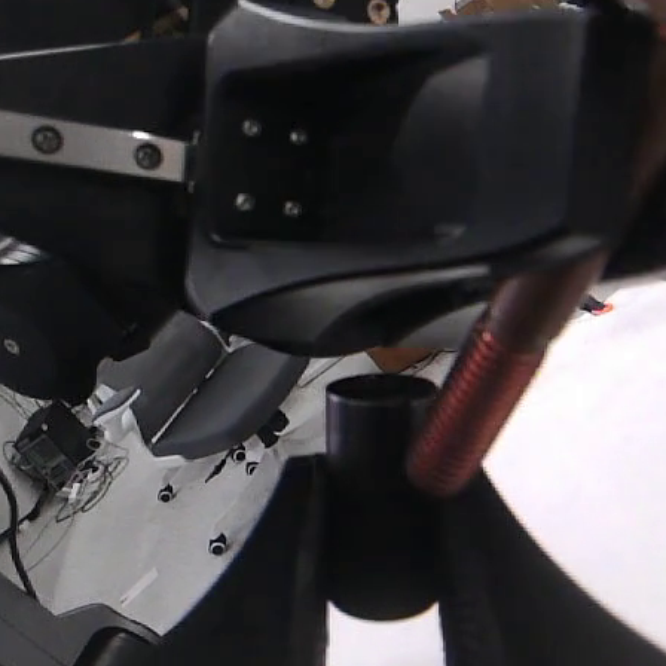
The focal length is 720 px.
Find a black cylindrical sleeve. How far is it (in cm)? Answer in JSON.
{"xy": [376, 421], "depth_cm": 10.1}
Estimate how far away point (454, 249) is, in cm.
9.2
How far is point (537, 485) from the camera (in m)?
0.60
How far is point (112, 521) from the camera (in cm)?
307.5
